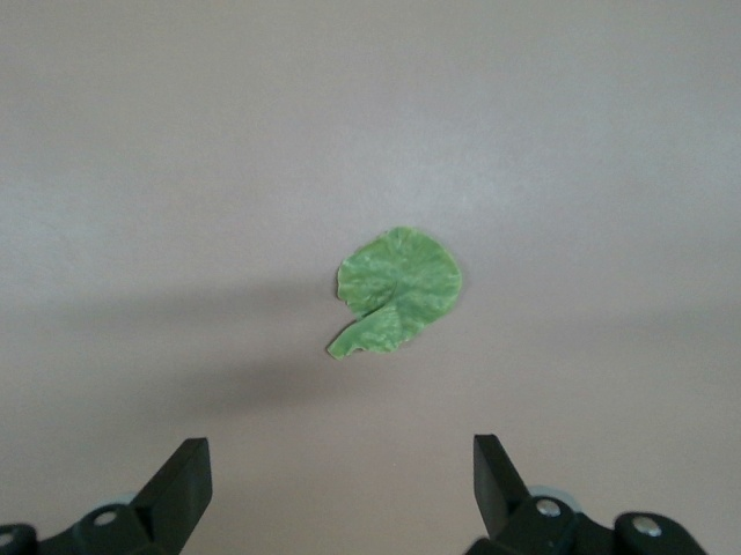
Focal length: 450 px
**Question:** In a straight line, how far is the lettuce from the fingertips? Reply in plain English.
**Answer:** About 11 inches straight-line.

